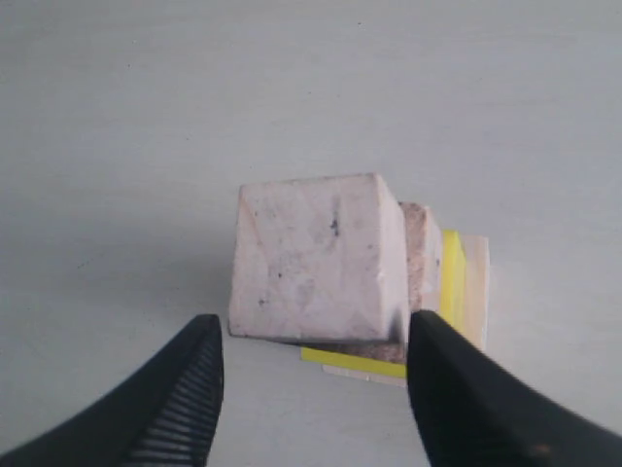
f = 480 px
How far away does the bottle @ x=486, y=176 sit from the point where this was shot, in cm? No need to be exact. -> The camera can't see the bottle from here.
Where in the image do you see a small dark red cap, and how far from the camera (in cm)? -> I don't see the small dark red cap anywhere in the frame.
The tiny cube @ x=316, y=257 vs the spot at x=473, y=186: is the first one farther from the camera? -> No.
